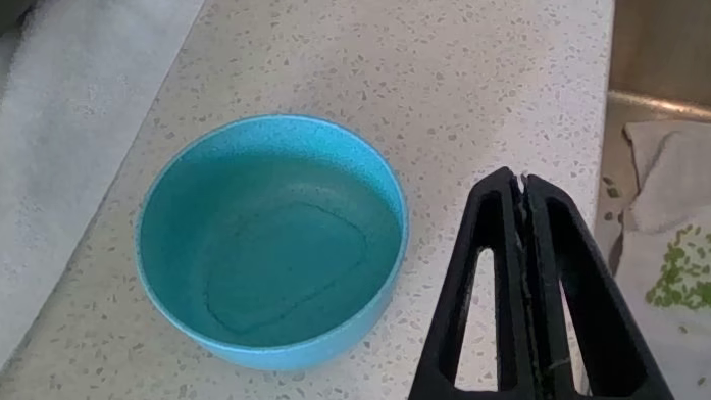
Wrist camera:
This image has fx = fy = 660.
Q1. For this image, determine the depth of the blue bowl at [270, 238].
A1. 0.325 m

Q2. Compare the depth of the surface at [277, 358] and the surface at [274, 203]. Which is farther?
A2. the surface at [274, 203]

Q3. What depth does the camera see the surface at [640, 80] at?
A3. 0.604 m

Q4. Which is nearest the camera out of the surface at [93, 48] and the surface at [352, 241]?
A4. the surface at [352, 241]

